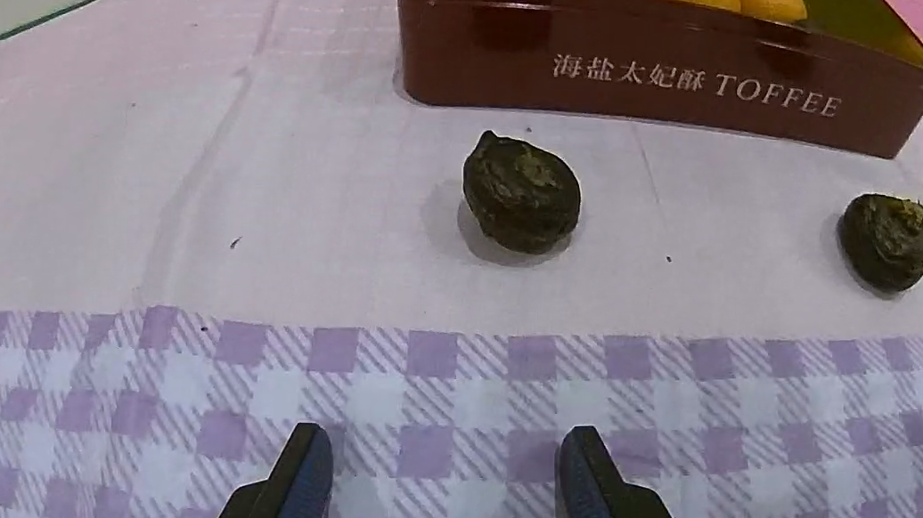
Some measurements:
At what distance from the camera does the dark wrinkled fruit located at (521,190) appear? 14 centimeters
Determine whether the dark wrinkled fruit located at (521,190) is narrower than 4.6 centimeters. Return a boolean. true
